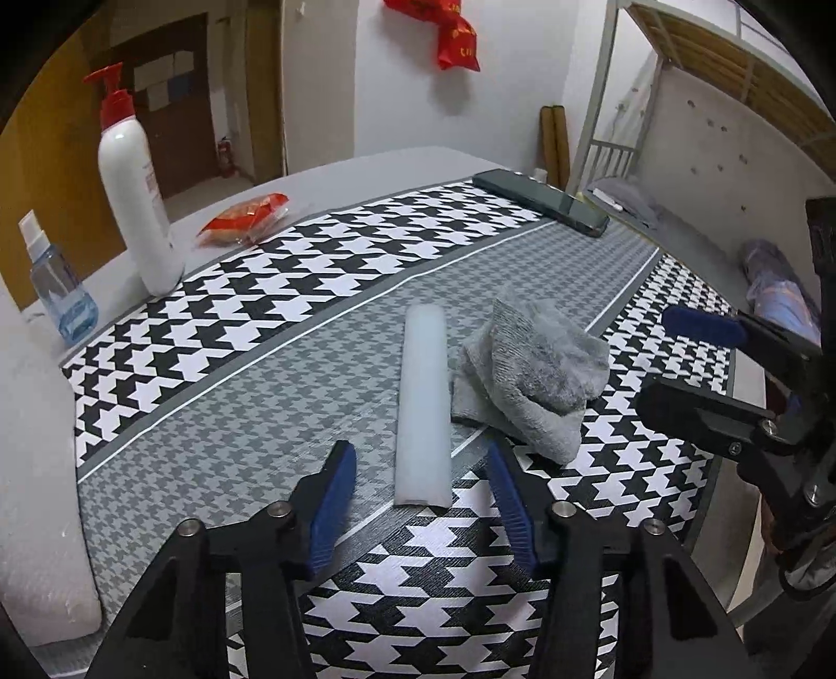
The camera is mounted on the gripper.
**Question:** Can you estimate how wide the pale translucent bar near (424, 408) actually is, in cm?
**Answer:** 2.3 cm.

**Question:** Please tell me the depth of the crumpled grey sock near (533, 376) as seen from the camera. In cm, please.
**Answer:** 12.1 cm.

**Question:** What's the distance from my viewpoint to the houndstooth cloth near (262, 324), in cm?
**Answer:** 17.8 cm.

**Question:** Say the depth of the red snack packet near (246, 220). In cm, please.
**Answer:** 22.4 cm.

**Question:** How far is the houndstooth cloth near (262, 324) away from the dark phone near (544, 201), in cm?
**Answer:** 30.6 cm.

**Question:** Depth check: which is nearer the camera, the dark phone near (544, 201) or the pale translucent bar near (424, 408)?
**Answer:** The pale translucent bar.

